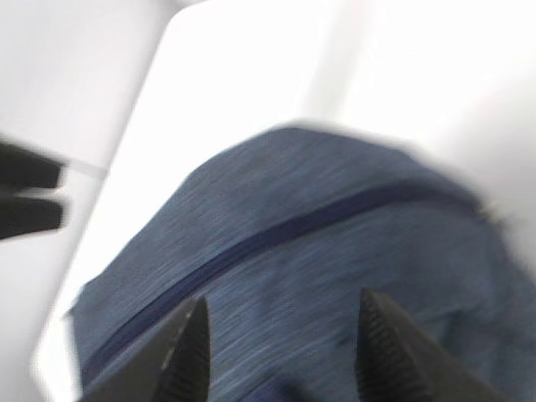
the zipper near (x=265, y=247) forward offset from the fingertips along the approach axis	0.07m
